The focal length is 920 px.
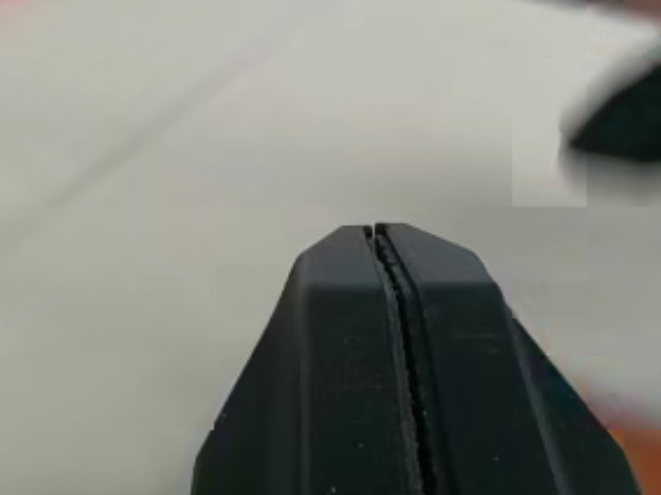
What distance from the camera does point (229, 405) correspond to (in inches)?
2.96

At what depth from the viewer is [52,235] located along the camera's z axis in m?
0.278

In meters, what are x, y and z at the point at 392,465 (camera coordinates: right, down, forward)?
(0.004, 0.014, 0.062)

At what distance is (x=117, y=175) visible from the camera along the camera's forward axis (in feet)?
1.040

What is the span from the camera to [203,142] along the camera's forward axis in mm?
349

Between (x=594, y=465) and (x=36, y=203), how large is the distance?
255 millimetres

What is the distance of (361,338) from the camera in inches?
2.81

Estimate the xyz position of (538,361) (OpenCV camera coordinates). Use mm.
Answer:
(16, 9, 75)

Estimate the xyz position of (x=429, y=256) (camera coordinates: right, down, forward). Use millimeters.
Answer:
(9, 1, 85)

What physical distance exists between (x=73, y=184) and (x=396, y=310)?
0.250m

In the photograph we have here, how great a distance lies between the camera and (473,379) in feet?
0.226

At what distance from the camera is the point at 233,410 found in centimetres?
7.3

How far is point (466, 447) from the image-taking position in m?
0.064

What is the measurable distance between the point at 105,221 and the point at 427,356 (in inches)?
9.23

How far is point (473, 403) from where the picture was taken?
0.067 m

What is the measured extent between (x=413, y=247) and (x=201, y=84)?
0.326 m
